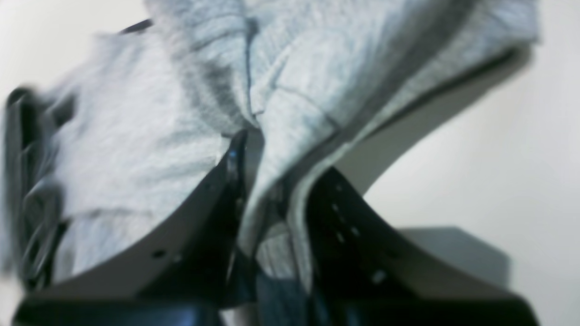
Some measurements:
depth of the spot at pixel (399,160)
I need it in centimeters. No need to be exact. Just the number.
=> 10
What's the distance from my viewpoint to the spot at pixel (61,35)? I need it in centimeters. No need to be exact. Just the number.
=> 20
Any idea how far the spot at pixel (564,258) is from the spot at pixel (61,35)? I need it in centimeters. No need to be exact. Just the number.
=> 33
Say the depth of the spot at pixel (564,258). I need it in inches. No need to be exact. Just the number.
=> 3
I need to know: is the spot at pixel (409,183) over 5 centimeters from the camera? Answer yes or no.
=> Yes.
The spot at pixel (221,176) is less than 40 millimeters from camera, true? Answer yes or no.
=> No.
